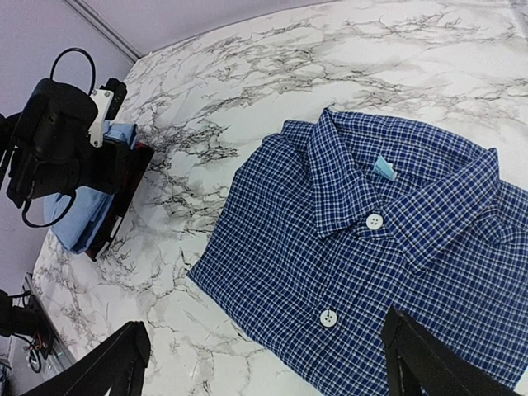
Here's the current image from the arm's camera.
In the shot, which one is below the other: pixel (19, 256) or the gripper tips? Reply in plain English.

In the shot, the gripper tips are below pixel (19, 256).

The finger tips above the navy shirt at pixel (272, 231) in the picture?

No.

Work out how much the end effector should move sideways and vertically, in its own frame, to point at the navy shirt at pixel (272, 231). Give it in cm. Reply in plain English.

To center the navy shirt at pixel (272, 231) on the tool axis, the gripper moves 1.3 centimeters right and 4.4 centimeters down.

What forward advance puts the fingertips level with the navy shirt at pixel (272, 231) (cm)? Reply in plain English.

Only counting the approach direction, the navy shirt at pixel (272, 231) is forward of the fingertip plane by 14.1 centimeters.

